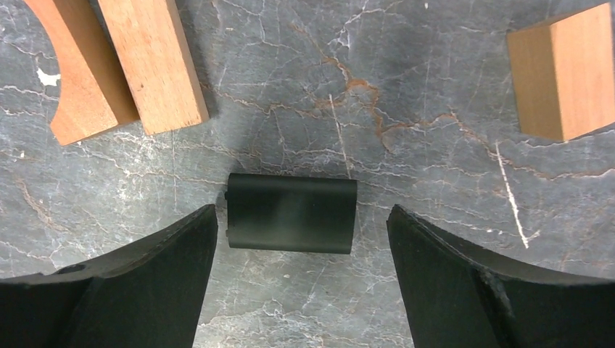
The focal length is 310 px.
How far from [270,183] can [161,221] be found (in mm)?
59

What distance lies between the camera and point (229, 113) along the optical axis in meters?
0.143

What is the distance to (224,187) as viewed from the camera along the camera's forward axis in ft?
0.502

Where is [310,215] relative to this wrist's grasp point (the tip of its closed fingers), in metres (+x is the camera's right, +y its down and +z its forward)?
(0.004, 0.003, 0.002)

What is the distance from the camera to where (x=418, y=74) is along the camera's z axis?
0.477 feet

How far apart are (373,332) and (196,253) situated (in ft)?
0.409

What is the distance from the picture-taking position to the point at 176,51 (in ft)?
0.394

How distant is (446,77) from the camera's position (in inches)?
5.79

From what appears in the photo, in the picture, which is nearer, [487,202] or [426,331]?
[426,331]

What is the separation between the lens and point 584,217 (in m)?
0.176

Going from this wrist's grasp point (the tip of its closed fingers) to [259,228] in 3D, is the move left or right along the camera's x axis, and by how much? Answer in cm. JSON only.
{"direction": "left", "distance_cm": 2.1}

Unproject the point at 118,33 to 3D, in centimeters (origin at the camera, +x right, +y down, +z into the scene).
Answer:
(-7.0, -5.3, 11.6)

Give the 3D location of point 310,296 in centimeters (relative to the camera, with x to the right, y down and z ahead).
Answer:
(0.3, 6.8, 17.5)

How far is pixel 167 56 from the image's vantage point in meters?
0.120

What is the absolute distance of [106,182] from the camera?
14.7 centimetres

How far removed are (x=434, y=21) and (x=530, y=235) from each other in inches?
5.12

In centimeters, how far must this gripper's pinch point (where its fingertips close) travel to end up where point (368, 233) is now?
4.1

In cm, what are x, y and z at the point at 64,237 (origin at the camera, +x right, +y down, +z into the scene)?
(-11.9, 3.1, 15.3)

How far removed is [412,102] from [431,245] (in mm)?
77

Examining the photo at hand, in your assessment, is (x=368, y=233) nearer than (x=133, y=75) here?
No

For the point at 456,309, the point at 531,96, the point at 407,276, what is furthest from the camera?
the point at 531,96

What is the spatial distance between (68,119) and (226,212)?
0.075 metres

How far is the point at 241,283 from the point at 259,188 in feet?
0.187

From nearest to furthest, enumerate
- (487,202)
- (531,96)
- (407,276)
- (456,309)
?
1. (456,309)
2. (407,276)
3. (531,96)
4. (487,202)

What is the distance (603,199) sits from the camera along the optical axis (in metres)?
0.173

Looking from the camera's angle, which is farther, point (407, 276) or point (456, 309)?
point (407, 276)

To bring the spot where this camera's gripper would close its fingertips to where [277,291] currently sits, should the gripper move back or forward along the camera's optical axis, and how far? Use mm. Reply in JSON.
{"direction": "forward", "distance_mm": 22}
